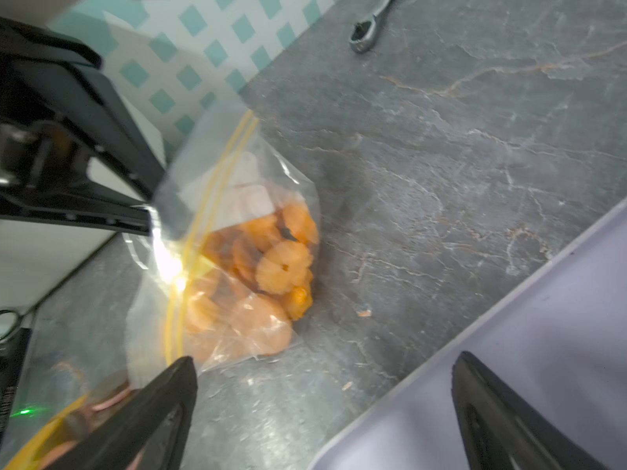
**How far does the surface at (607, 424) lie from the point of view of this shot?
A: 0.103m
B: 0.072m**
A: 0.103m

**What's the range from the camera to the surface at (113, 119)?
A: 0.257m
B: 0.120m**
B: 0.120m

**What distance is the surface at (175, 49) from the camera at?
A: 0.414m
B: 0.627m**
A: 0.414m

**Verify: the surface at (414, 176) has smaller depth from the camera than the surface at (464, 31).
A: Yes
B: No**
A: Yes

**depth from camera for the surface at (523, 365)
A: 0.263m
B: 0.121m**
B: 0.121m

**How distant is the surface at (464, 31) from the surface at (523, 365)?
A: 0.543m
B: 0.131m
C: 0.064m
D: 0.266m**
D: 0.266m

